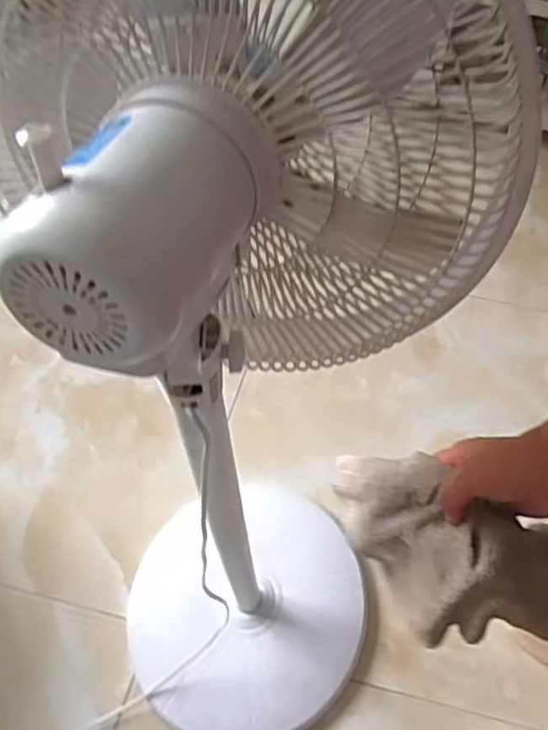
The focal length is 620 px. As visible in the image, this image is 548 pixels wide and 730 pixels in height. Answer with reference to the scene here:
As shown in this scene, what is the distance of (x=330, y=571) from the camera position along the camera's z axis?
109.6 centimetres

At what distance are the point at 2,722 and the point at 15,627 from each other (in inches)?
4.94

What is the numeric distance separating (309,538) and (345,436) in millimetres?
237

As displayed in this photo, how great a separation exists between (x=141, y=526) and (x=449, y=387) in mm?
667

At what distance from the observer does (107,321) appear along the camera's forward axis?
0.285m

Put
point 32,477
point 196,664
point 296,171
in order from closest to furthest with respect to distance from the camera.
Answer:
1. point 296,171
2. point 196,664
3. point 32,477

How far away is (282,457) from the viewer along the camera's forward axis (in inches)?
49.69

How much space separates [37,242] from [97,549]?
984 mm

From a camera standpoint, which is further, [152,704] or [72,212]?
[152,704]

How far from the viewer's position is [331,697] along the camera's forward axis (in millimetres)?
1017

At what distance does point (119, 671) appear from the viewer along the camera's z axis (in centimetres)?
106.6

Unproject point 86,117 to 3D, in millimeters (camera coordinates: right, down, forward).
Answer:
(-127, -176, 428)

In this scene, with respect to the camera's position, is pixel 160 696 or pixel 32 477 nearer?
pixel 160 696

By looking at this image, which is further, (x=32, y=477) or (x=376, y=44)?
(x=32, y=477)

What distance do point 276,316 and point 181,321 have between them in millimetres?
149

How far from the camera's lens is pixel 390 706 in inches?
40.32

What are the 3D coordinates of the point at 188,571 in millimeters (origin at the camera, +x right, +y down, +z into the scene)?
(-123, 313, 1066)

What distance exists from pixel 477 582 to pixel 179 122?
37.3cm

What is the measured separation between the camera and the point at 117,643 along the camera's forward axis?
3.571 feet

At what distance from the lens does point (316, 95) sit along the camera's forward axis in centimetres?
31.6

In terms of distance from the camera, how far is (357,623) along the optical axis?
1073 mm

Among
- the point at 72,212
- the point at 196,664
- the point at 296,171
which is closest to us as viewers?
the point at 72,212

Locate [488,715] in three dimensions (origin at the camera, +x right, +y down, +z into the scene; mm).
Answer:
(342, 529, 1015)
